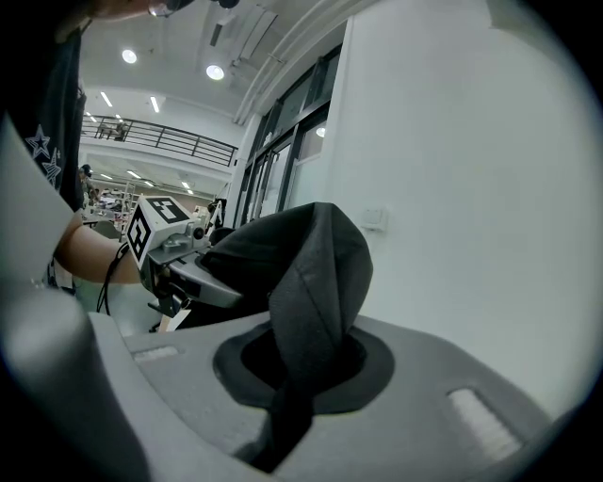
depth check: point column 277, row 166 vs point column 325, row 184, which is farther point column 277, row 166
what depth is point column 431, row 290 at 34.4 centimetres
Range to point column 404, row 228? 44.5 centimetres
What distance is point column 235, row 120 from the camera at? 412.2 centimetres
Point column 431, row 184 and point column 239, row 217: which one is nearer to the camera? point column 431, row 184
